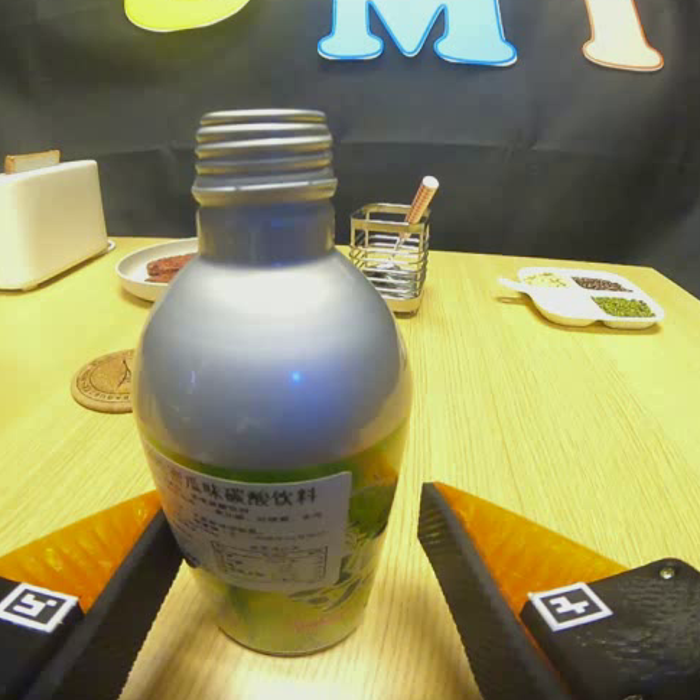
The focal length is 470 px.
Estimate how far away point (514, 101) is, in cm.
61.6
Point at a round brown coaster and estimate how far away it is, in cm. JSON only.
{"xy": [106, 381], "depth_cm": 30.5}
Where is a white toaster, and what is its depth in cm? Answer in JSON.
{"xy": [31, 222], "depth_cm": 54.2}
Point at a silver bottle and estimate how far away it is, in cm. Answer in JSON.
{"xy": [272, 377], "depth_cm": 7.9}
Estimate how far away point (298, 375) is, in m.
0.08
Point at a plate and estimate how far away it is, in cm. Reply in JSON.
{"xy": [159, 269], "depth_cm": 55.4}
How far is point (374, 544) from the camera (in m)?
0.11
